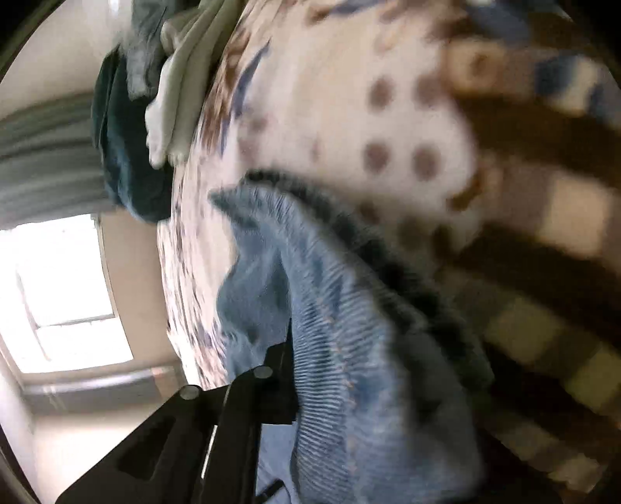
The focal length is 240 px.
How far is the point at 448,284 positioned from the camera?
0.067m

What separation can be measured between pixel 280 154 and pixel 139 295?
5.930 feet

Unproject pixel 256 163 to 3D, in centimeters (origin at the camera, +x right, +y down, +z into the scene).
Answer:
(-3.5, -7.0, 15.4)

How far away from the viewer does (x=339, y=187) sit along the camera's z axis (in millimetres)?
100

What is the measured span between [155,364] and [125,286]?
2.643ft

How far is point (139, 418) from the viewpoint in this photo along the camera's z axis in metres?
1.408

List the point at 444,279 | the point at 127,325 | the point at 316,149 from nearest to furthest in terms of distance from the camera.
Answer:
the point at 444,279 < the point at 316,149 < the point at 127,325

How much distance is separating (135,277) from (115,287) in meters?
0.176

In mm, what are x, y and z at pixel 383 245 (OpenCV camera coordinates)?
(26, -6, 79)

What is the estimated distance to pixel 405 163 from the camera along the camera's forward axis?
7.3 cm

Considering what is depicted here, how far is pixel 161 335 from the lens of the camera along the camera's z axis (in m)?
1.659

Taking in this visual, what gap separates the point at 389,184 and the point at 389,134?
0.063 ft

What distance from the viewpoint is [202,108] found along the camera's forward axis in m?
0.263

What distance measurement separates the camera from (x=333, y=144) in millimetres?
97

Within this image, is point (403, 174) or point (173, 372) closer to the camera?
point (403, 174)

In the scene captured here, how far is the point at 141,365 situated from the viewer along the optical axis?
5.205 feet

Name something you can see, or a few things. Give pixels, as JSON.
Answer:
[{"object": "pants", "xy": [349, 368]}, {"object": "curtain", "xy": [47, 155]}, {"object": "bright window", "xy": [66, 291]}, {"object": "pale garment", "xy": [175, 97]}]

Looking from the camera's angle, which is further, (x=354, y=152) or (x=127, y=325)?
(x=127, y=325)
